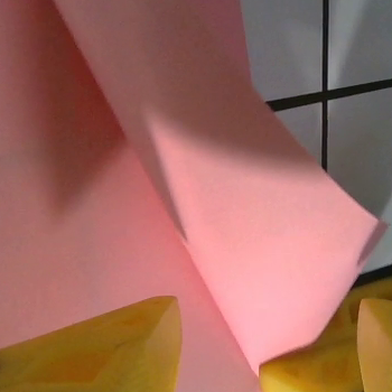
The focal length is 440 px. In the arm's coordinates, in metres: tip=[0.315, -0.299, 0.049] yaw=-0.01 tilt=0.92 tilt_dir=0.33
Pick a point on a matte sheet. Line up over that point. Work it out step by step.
Matte sheet: at (40, 167)
Where the gripper would land: (154, 269)
Offset right in the image ≈ -0.027 m
Offset up in the image ≈ 0.033 m
Image right, in the arm's axes = (cos(yaw), sin(yaw)) = (cos(-0.01), sin(-0.01)) = (1.000, -0.010)
Image up, in the arm's axes = (-sin(yaw), cos(yaw)) = (0.010, 1.000)
Move = offset right · image right + offset up · image up = -0.027 · (1.000, -0.010) + 0.033 · (0.010, 1.000) = (-0.027, 0.033) m
Goal = tip + move = (0.315, -0.299) + (-0.027, 0.033) = (0.288, -0.266) m
Distance to move = √((-0.027)² + 0.033²) = 0.043 m
Lined up before moving (within 0.02 m)? 0.043 ≥ 0.02, so no
